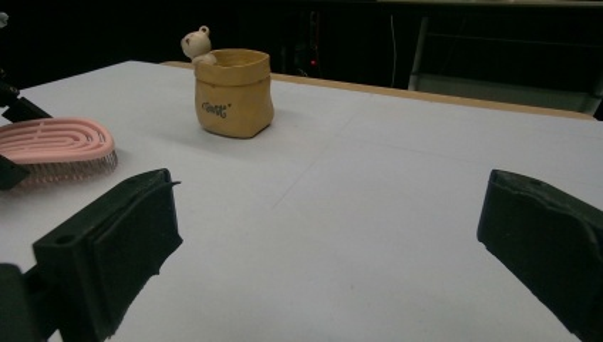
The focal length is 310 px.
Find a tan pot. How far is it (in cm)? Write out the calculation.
Position in the image: (233, 100)
Edge pixels: (195, 93), (269, 93)
Span in pixels = 269 - 195 = 74 px
Physical span ≈ 7.6 cm
Depth = focal length × physical span / span in pixels = 310 × 7.6 / 74 = 31.8 cm
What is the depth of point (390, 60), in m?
1.672
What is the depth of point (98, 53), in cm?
123.0
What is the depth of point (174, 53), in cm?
152.5
